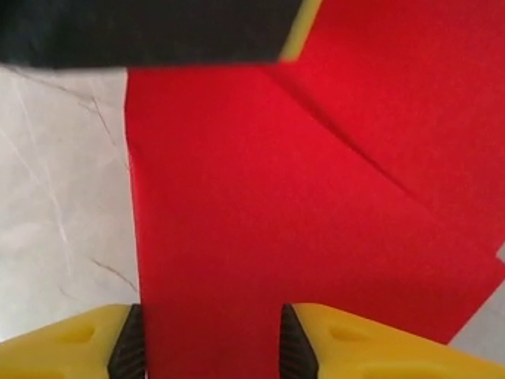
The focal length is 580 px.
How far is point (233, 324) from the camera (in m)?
0.12
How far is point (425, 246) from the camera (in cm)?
11.3
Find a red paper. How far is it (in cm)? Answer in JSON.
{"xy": [259, 215], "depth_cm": 11.9}
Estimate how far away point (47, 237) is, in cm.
12.6
